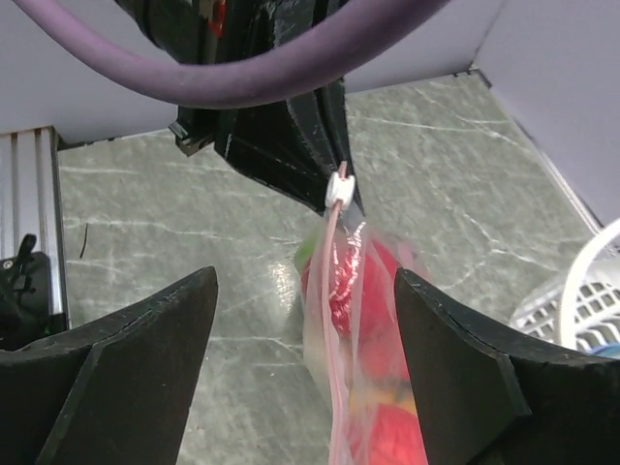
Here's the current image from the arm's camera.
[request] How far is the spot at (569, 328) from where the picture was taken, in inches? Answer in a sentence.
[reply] From where the picture was taken, the spot at (569, 328) is about 12.9 in away.
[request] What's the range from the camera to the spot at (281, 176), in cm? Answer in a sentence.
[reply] The camera sees the spot at (281, 176) at a depth of 21.0 cm.
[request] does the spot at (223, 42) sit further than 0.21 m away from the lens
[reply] nope
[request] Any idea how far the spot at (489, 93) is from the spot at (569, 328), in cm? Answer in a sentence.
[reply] Between the spot at (489, 93) and the spot at (569, 328), the distance is 48.9 cm.
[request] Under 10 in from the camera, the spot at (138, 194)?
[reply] nope
